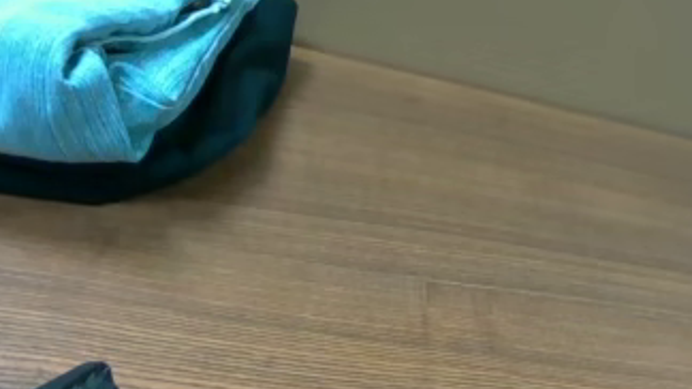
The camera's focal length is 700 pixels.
<question>Which of the surface at (152, 208) and the surface at (261, 45) is the camera farther from? Reply in plain English.</question>
<answer>The more distant is the surface at (261, 45).</answer>
<question>55 cm: is the surface at (103, 35) farther than that from the camera? Reply YES or NO.</question>
<answer>NO</answer>
<question>What is the Euclidean distance between the surface at (618, 270) and the surface at (152, 208)? Reply in plain English.</question>
<answer>28.6 cm or so.</answer>
<question>Check whether the surface at (101, 308) lies at a greater depth than the surface at (618, 270). Reply YES or NO.</question>
<answer>NO</answer>
<question>I'm wondering how far the surface at (261, 45) is from the surface at (101, 308). Reply in plain English.</question>
<answer>Around 22.2 cm.</answer>
<question>If you stretched a string from the surface at (131, 22) straight to the surface at (678, 387), how long would it be? Reply in plain English.</question>
<answer>I'd say 34.5 cm.</answer>
